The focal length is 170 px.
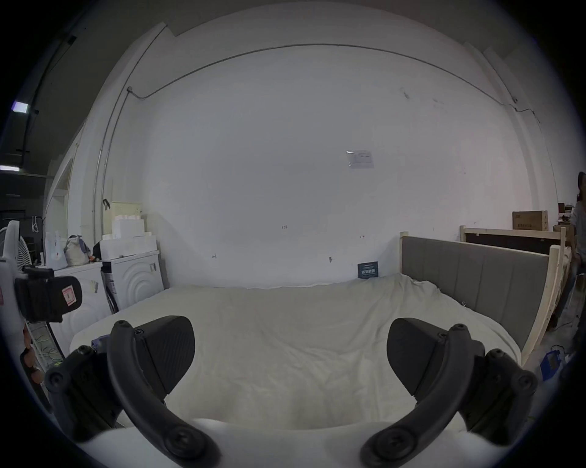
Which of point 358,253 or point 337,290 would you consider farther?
point 358,253

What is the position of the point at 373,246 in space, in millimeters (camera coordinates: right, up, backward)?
(645, -96, -1305)

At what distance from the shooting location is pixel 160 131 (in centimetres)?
141.9

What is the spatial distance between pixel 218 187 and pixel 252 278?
0.83 meters

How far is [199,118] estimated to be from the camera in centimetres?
137.7

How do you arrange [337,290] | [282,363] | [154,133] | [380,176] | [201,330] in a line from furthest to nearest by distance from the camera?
1. [154,133]
2. [380,176]
3. [337,290]
4. [201,330]
5. [282,363]

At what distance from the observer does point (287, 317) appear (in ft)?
2.60

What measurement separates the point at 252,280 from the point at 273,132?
4.169 feet

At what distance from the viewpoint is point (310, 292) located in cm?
112.8

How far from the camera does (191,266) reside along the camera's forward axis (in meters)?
1.43

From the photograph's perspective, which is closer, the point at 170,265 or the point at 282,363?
the point at 282,363

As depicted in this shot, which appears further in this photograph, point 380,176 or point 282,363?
point 380,176

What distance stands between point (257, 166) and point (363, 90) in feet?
4.29

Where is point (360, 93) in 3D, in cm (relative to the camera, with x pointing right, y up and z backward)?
(65.0, 137.1, -122.9)

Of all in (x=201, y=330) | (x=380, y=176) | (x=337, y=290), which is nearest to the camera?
(x=201, y=330)

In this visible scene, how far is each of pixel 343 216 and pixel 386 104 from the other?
1.24 metres

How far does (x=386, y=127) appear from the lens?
4.060 ft

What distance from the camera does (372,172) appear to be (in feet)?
4.19

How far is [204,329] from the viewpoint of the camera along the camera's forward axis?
0.67 meters

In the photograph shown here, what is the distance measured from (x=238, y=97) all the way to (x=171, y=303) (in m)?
1.91

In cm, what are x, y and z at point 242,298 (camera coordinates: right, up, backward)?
(-33.5, -42.8, -107.3)

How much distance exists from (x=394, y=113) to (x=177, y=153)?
7.251ft

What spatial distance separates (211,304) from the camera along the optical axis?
0.97 metres
